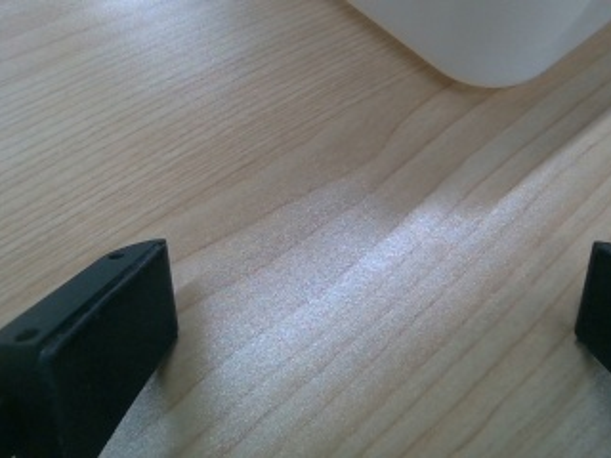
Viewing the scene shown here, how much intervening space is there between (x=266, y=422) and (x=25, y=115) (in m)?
0.116

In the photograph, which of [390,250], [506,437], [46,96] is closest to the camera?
[506,437]

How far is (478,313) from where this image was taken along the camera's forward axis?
96mm

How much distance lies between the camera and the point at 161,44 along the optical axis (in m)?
0.143

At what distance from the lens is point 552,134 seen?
0.117 meters

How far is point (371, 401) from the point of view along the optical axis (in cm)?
9.0

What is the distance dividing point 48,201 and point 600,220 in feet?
0.489

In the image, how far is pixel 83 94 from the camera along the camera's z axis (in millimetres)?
135

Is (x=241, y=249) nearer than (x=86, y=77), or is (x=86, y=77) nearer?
(x=241, y=249)

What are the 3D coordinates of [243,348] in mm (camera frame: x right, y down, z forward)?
(-14, 28, 97)

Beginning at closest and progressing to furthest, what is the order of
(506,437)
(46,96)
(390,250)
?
(506,437)
(390,250)
(46,96)

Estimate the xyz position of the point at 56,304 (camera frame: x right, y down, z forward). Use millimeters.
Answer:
(-37, 11, 64)

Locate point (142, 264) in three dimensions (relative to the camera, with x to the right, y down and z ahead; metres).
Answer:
(-0.029, 0.006, 0.076)

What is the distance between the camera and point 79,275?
73 mm

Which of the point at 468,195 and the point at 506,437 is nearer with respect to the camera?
the point at 506,437

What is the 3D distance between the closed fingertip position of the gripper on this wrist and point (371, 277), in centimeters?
1.1

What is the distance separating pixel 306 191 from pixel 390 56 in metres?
0.058

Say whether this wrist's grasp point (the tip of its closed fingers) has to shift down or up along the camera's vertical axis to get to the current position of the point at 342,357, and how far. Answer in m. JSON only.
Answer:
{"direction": "down", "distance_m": 0.022}

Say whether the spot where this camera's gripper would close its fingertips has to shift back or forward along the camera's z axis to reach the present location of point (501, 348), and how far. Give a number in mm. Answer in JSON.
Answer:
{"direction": "back", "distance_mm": 20}

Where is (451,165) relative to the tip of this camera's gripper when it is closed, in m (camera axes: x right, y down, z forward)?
(0.022, -0.026, 0.003)

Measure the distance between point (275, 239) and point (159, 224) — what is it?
31 mm

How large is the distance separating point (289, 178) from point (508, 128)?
6.7 cm

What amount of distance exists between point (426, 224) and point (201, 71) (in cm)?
8.7

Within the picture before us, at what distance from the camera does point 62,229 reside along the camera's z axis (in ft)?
0.375

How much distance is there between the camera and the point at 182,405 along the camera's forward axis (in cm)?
9.3

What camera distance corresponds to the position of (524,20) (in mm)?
97
